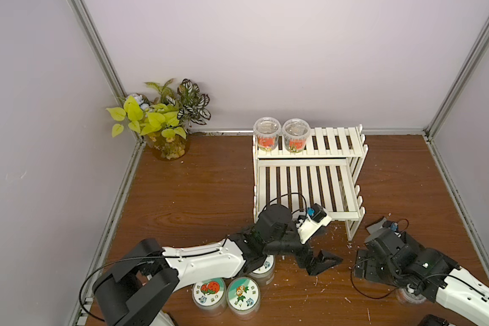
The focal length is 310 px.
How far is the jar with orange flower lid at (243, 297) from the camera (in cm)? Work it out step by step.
Opposite edges: (226, 297), (260, 297)
Actual size ~ 8.5 cm
Size in the image = 260 - 226 = 34 px
Distance = focal length * actual size / size in the image = 310 * 8.5 / 34 = 77.5 cm
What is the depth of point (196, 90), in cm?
101.3
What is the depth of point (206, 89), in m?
1.178
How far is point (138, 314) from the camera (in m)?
0.439
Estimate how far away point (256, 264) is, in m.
0.646
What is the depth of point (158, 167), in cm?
114.6
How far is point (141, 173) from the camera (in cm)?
113.7
